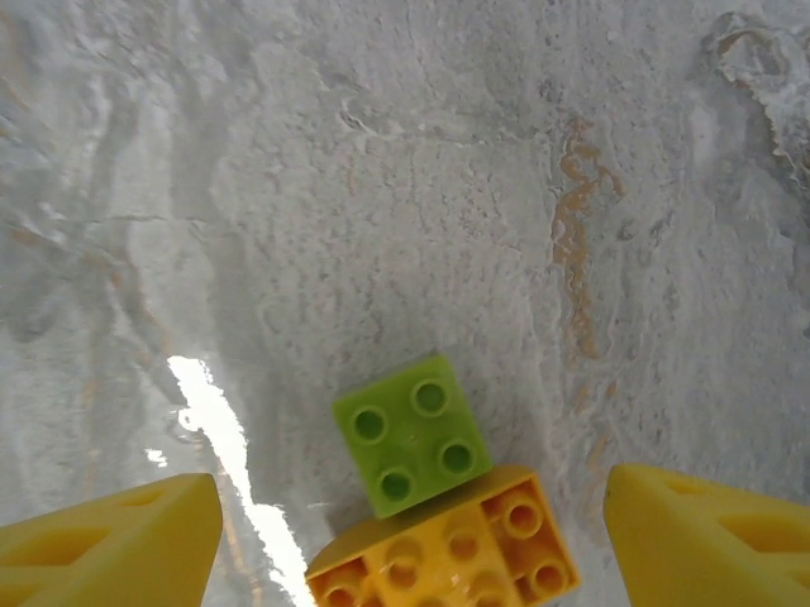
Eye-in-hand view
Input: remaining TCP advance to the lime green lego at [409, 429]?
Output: 28 millimeters
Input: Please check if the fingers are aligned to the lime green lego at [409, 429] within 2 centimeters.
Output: Yes
